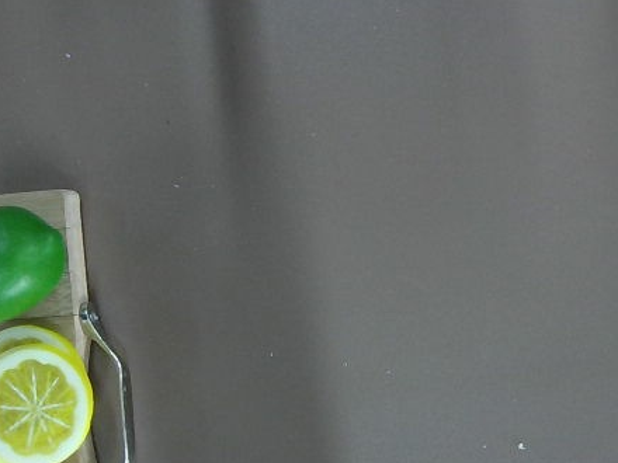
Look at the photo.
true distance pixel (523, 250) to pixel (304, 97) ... 13.7 centimeters.
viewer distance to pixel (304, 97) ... 33.6 centimeters.
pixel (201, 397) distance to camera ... 34.6 centimeters.
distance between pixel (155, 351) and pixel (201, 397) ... 3.5 centimeters.
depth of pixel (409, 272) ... 33.4 centimeters.
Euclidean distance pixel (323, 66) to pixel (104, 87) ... 11.7 centimeters.
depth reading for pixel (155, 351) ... 34.7 centimeters.
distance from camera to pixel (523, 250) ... 32.8 centimeters.
